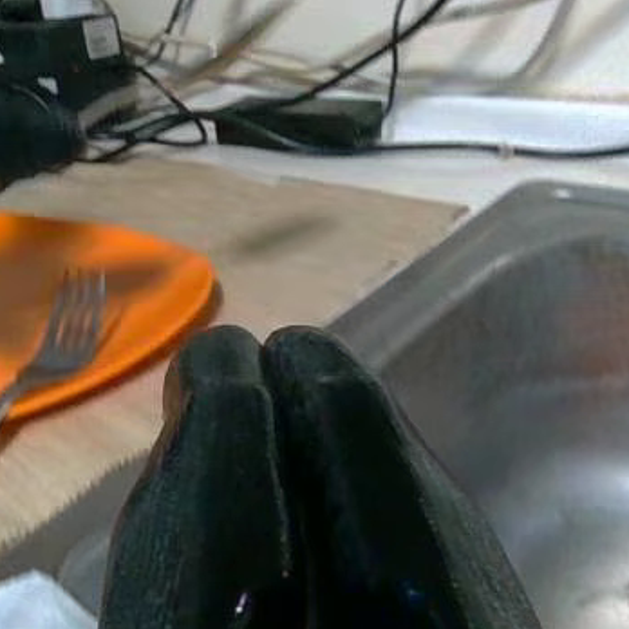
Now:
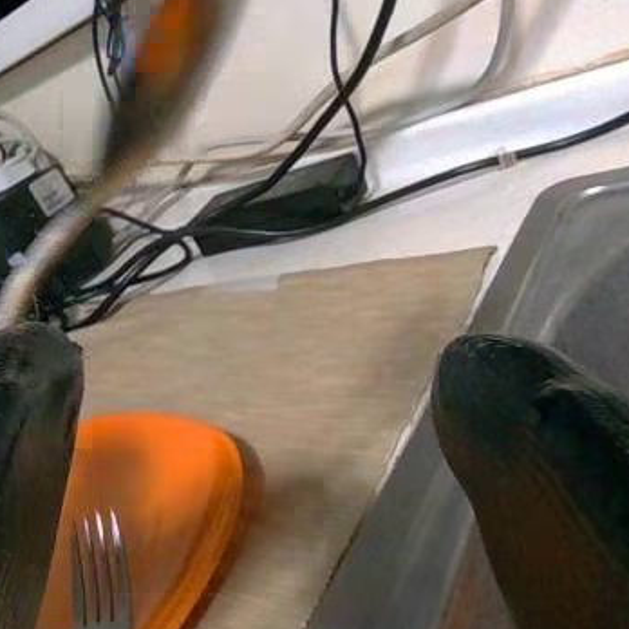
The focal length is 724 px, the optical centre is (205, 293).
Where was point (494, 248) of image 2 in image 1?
[466, 208]
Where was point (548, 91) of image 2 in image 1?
[561, 106]
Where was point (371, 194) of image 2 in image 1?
[383, 140]
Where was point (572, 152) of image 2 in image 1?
[558, 163]
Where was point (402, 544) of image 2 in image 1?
hidden
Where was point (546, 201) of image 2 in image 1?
[523, 190]
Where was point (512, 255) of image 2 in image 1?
[479, 218]
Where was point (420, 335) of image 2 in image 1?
[383, 248]
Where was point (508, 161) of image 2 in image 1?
[506, 153]
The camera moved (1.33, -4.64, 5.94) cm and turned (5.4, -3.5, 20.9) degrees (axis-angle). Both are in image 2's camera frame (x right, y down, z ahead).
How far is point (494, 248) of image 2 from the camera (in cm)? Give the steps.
In image 1: (466, 208)
Lens distortion: small
Without the rotation = (466, 208) rotated by (-5.4, 3.5, -20.9) degrees = (476, 178)
Shift in y = 178 − 248 = -70 px
Pixels from centre = 178 − 293 = -115 px
Depth = (focal length × move down − pixels from centre × move ahead) ÷ shift = (724 × (-4.64) − (-115) × 5.94) ÷ (-70) = (-3359.36 − (-683.1)) ÷ (-70) = -2676.26 ÷ (-70) = 38.2 cm
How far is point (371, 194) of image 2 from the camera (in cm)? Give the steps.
In image 1: (383, 140)
Lens distortion: small
Without the rotation = (383, 140) rotated by (-5.4, 3.5, -20.9) degrees = (372, 146)
Shift in y = 146 − 194 = -48 px
Pixels from centre = 146 − 293 = -147 px
Depth = (focal length × move down − pixels from centre × move ahead) ÷ shift = (724 × (-4.64) − (-147) × 5.94) ÷ (-48) = (-3359.36 − (-873.18)) ÷ (-48) = -2486.18 ÷ (-48) = 51.8 cm
